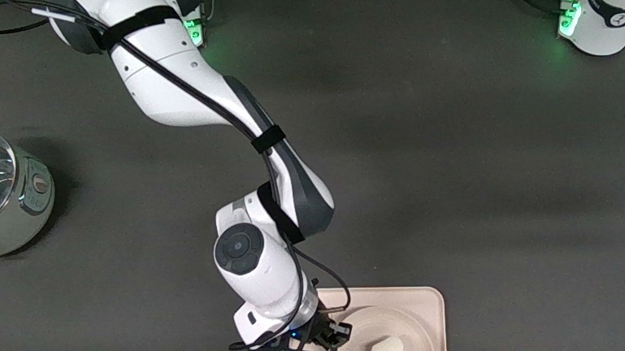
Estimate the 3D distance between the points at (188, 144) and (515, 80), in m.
0.75
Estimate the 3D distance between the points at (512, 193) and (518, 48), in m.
0.37
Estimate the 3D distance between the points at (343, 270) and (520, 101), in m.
0.55
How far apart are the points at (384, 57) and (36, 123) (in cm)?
82.2
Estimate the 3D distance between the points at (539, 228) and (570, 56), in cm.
43.7
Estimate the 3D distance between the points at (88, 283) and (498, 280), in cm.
83.3
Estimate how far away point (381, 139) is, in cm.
117.4
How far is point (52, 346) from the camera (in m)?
1.05
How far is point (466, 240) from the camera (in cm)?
108.6
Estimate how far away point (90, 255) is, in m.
1.11
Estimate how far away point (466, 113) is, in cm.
118.9
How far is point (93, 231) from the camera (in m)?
1.13
